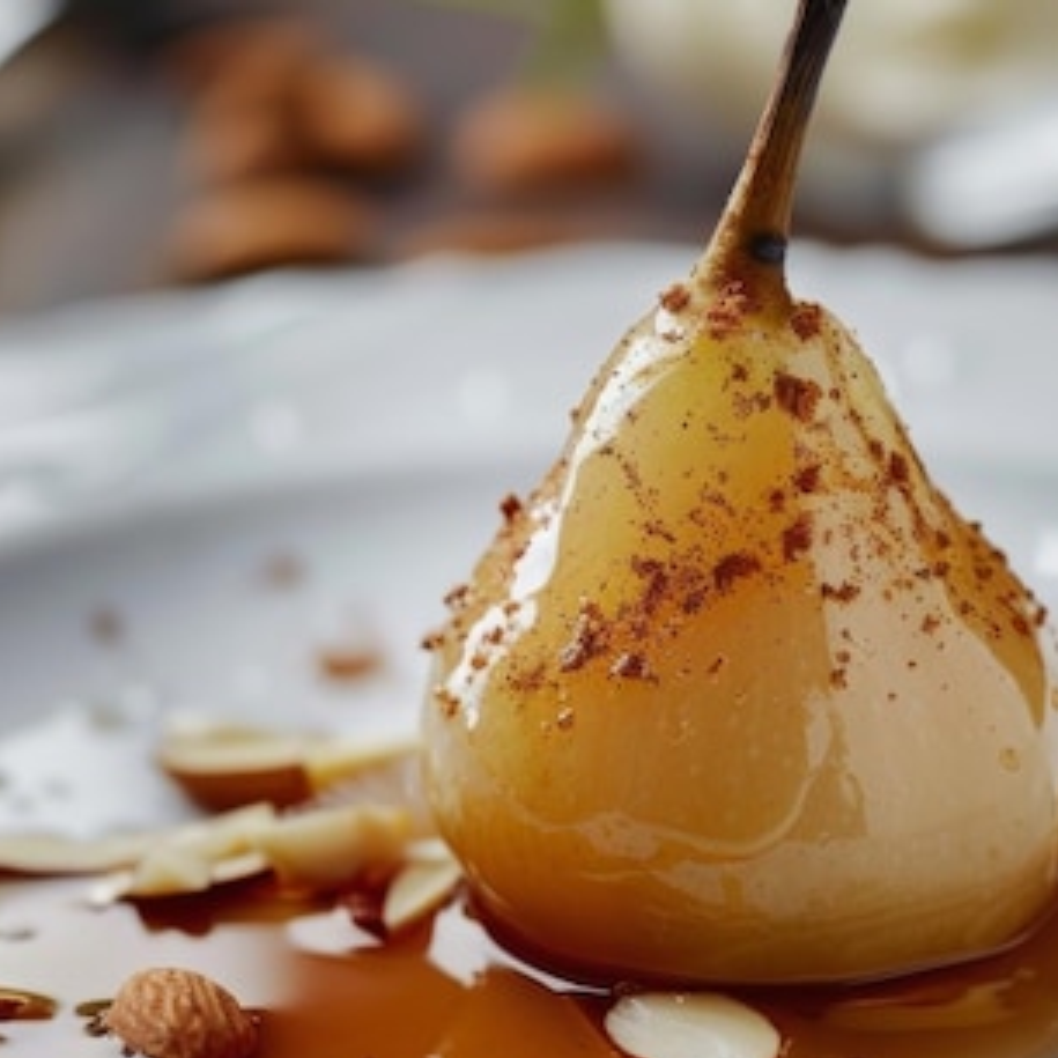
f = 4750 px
### Give the depth of the whole almond at (542, 140) relative to the camera. No need to be exact.
617 millimetres.

### How far from the camera would you say the sliced almond at (22, 851) is? No need to be exact.
424 millimetres.

### Where along the depth axis is the spot at pixel (289, 865), counting from the camera? No need to be exact.
420 millimetres.

### Taking depth into account, what's the distance between the whole almond at (542, 140) and the sliced almond at (22, 851)? No need to be exact.
213 millimetres.

### What is the depth value of the spot at pixel (57, 223)? No need to be exact.
604 millimetres.

### Out of the spot at pixel (1000, 927) and the spot at pixel (341, 497), which one is the farther away?
The spot at pixel (341, 497).

### How far would I have to move to get from the spot at pixel (57, 223) to the spot at pixel (1000, 927) in a straight line? No need to be exact.
237 millimetres.

